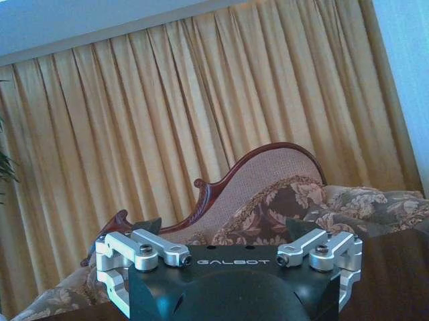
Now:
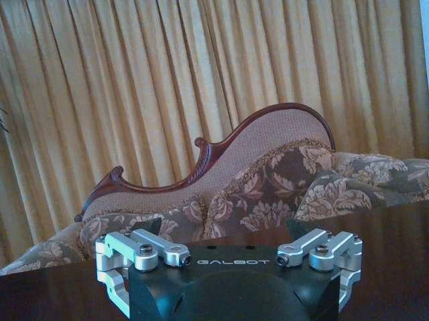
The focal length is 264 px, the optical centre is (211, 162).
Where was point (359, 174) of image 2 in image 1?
[347, 207]
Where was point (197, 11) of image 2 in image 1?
[191, 64]
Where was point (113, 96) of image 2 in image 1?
[116, 143]
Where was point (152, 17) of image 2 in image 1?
[151, 71]
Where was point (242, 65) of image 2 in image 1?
[234, 109]
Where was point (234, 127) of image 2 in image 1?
[231, 167]
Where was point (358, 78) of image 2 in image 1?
[342, 115]
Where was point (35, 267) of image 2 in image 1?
[45, 314]
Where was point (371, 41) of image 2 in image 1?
[349, 81]
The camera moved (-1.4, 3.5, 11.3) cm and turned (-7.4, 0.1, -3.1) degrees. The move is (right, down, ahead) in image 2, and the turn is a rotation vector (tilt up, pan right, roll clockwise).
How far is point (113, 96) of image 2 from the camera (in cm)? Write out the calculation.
In image 1: (116, 143)
Lens distortion: small
With the camera's turn undone = (116, 143) rotated by (7.4, -0.1, 3.1) degrees = (116, 103)
Parallax in y = 103 - 96 = 7 px, too small to triangulate
Depth ≈ 212.4 cm
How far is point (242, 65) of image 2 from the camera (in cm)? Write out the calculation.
In image 1: (234, 109)
Lens distortion: small
With the camera's turn undone = (234, 109) rotated by (7.4, -0.1, 3.1) degrees = (238, 74)
Parallax in y = 74 - 65 = 9 px, too small to triangulate
Depth ≈ 211.5 cm
